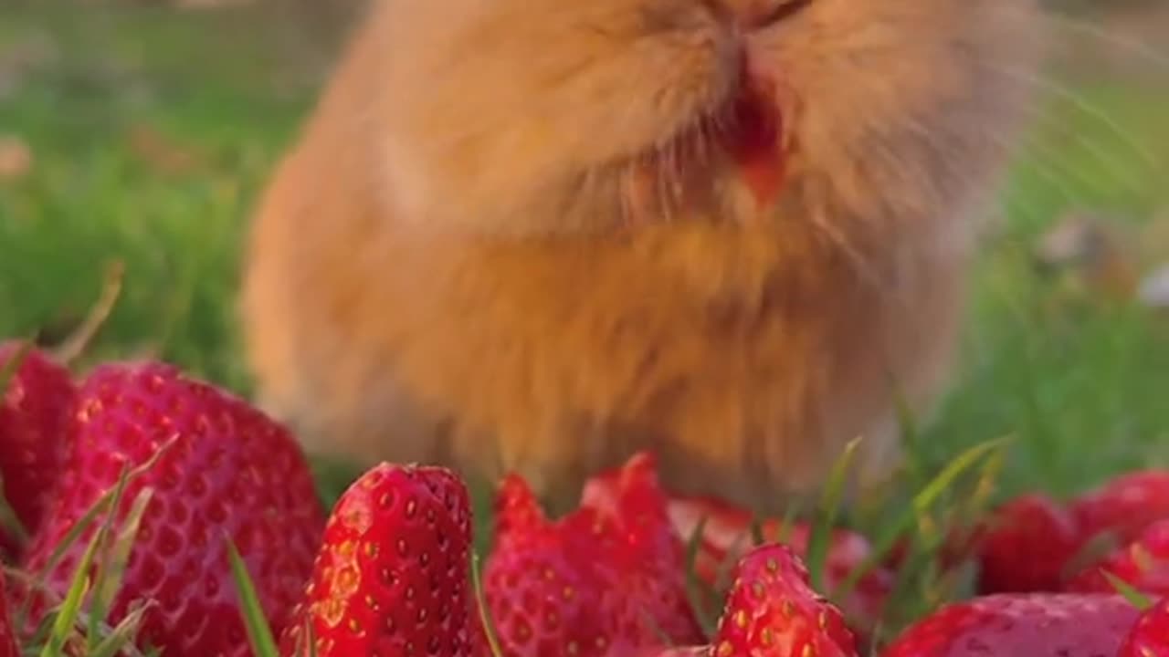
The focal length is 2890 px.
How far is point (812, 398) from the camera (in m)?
0.403
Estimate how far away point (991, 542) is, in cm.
39.2
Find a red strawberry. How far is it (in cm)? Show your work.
Location: (187, 504)
Endpoints: (99, 369), (279, 630)
Size in the image = √((279 − 99)² + (630 − 369)²) = 317 px
Real size ≈ 3.6 cm
Distance = focal length × real size / size in the image = 2890 × 3.6 / 317 = 32.8 cm
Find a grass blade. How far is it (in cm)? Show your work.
Location: (86, 525)
Endpoints: (15, 616), (174, 433)
Size in the image = √((174 − 15)² + (616 − 433)²) = 242 px
Real size ≈ 2.6 cm
Distance = focal length × real size / size in the image = 2890 × 2.6 / 242 = 31.0 cm
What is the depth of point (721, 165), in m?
0.354
